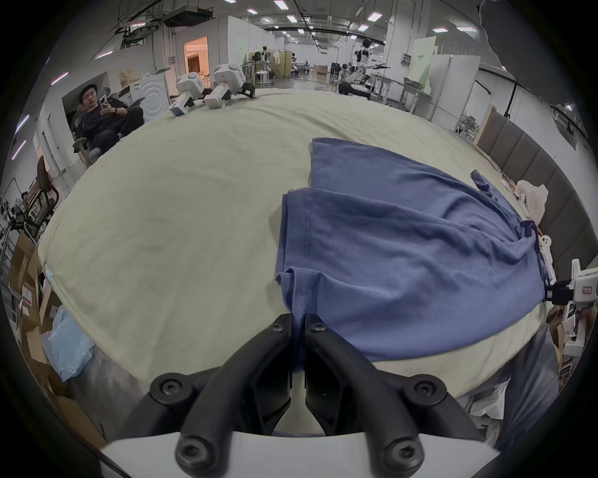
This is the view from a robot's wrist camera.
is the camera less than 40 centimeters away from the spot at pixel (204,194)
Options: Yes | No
Yes
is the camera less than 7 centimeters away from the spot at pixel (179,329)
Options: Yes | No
No
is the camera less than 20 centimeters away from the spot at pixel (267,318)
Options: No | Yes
Yes
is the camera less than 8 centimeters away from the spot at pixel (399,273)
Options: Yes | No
No
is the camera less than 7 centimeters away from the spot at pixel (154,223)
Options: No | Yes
No
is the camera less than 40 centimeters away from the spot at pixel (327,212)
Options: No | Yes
Yes
